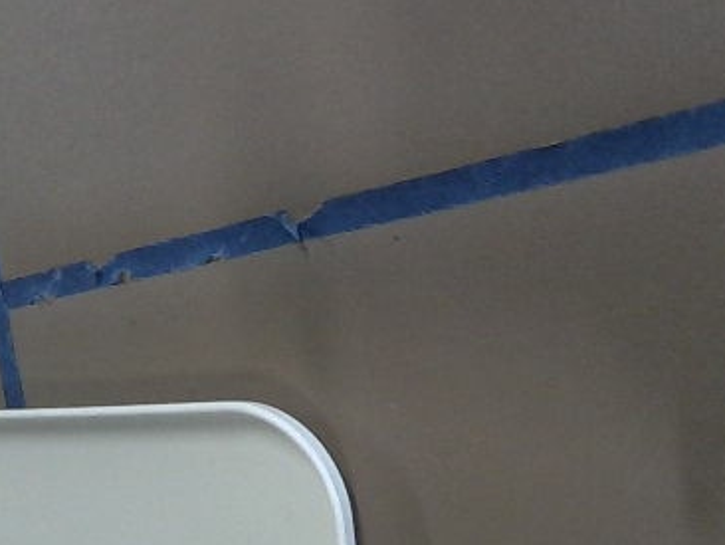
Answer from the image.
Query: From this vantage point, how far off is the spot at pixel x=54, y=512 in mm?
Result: Looks like 315 mm.
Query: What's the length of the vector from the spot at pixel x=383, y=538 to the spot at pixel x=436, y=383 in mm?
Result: About 48 mm.
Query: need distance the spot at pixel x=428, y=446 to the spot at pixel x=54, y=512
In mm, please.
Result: Around 146 mm, point to point.
